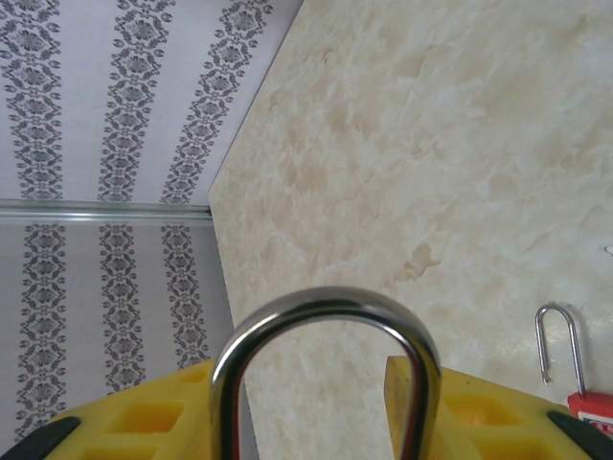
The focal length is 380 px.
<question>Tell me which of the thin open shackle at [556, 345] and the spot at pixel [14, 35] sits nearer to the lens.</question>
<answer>The thin open shackle at [556, 345]</answer>
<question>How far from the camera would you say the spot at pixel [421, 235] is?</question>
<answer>370 mm</answer>
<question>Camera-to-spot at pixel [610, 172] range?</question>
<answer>240 mm</answer>
